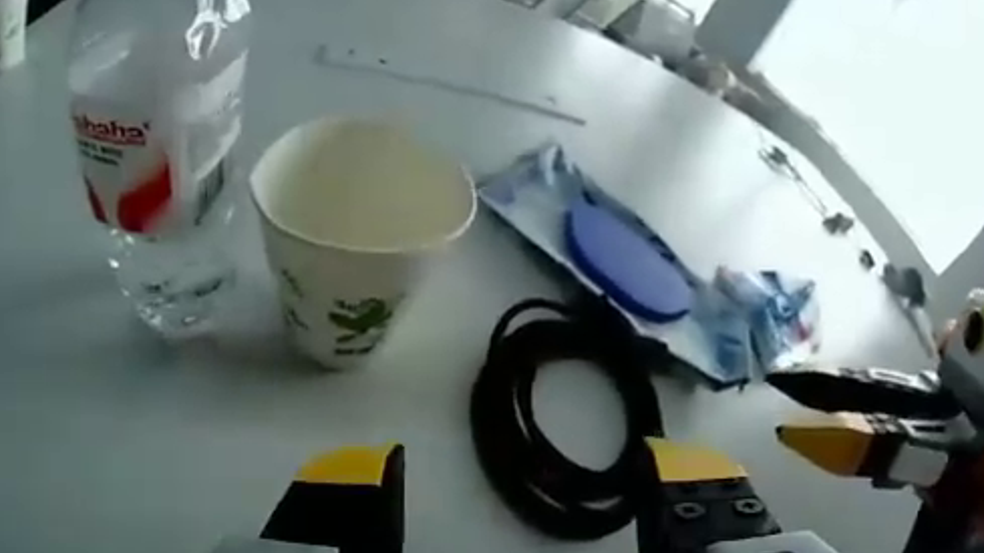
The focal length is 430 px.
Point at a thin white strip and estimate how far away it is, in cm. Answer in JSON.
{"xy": [447, 87], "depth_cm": 38.3}
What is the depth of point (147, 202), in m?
0.09
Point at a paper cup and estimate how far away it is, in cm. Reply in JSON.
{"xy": [357, 234], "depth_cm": 16.8}
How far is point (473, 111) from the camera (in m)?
0.37
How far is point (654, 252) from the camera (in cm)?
31.3
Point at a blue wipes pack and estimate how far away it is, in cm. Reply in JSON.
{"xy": [769, 318], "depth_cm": 29.1}
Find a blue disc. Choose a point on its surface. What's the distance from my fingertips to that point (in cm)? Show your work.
Where the fingertips would meet: pixel (500, 431), depth ≈ 12.4 cm
Blue disc: pixel (618, 254), depth ≈ 28.3 cm
Forward = object depth − fingertip depth = 28.3 − 12.4 = 15.9 cm
Right of the fingertips ≈ 7.7 cm
Down from the fingertips ≈ -5.9 cm
Total distance = √(forward² + right² + down²) = √(15.9² + 7.7² + (-5.9)²) = 18.6 cm
